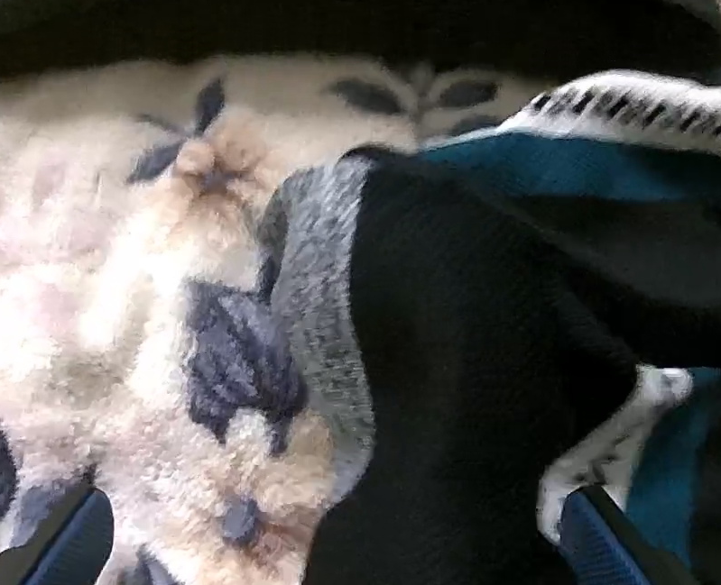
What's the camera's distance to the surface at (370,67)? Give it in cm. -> Maybe 15.0 centimetres.
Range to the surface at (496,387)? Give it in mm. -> Around 93 millimetres.
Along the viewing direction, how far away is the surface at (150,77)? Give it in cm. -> Close to 14.2 centimetres.
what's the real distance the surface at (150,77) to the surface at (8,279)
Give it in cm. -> I get 6.9 centimetres.
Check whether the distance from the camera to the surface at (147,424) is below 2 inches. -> no
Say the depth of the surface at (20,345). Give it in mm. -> Maybe 111 millimetres.
